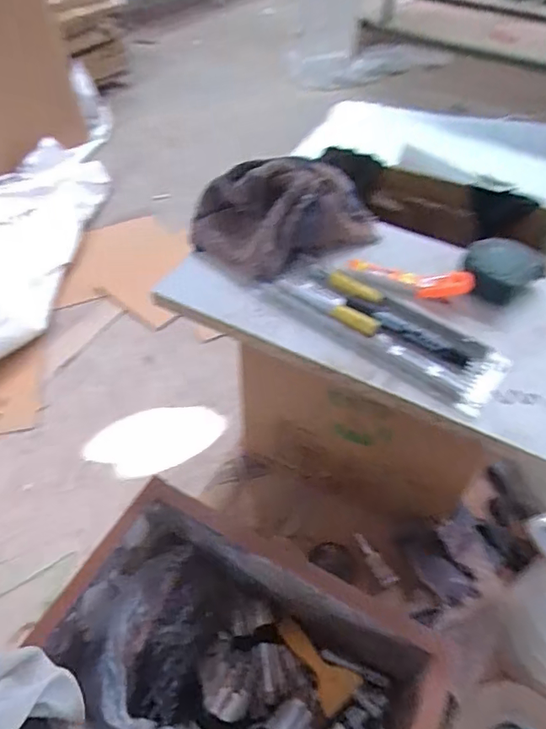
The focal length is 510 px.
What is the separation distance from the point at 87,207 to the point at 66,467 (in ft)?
3.696

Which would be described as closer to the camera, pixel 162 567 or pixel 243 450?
pixel 162 567

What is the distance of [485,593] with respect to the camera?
2.048 ft

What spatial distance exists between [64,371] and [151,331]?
317 mm

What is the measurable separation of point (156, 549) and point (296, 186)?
1.423 ft

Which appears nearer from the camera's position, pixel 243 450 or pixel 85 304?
pixel 243 450

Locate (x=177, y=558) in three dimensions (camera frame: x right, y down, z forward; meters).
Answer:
(-0.112, 0.227, 0.592)

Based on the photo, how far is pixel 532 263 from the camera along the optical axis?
19.65 inches

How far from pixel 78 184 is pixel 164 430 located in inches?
49.34

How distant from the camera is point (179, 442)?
1501 millimetres

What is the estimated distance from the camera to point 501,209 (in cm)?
67.1

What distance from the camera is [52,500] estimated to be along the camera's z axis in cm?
137.3

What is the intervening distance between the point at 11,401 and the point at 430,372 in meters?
1.505

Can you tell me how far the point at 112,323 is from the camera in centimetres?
179.1

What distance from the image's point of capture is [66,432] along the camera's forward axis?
59.66 inches

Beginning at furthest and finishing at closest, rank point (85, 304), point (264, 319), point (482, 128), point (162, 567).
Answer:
1. point (482, 128)
2. point (85, 304)
3. point (162, 567)
4. point (264, 319)

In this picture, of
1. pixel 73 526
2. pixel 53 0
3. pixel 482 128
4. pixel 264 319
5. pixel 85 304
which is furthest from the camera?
pixel 482 128

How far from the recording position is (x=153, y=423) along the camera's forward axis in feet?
5.043

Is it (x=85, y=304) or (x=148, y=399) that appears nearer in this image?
(x=148, y=399)

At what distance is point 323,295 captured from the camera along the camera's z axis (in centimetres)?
49.3

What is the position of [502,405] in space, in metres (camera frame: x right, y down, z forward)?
(0.195, 0.035, 0.428)

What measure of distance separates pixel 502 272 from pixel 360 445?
0.872ft

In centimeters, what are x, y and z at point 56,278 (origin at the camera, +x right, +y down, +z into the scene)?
(-79.9, -31.6, 186.7)
